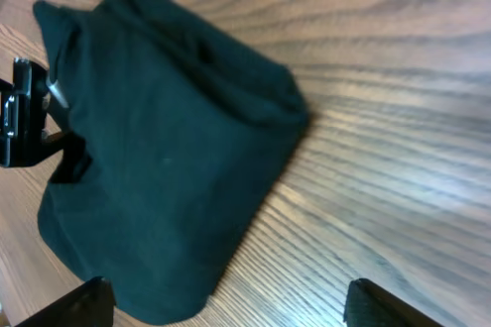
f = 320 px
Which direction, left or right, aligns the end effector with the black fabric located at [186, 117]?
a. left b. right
a
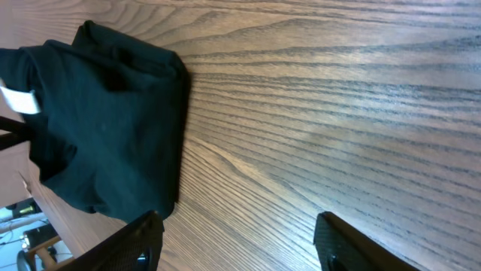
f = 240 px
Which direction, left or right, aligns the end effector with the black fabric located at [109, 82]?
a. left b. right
a
